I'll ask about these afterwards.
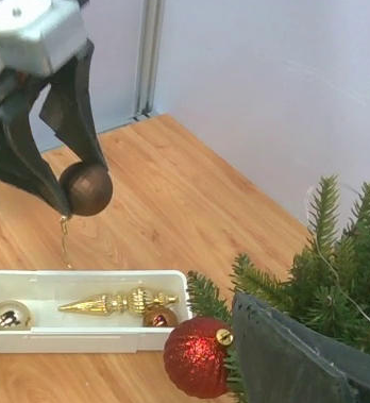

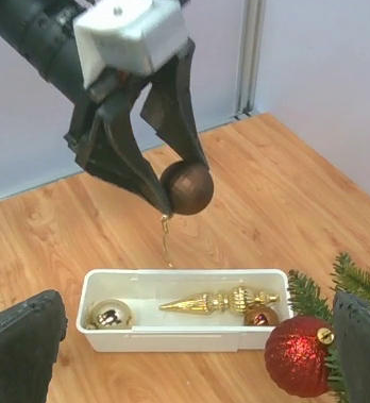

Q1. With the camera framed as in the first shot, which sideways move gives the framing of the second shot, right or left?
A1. Left

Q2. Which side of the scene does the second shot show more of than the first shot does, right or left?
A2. Left

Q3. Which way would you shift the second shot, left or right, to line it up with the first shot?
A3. Left

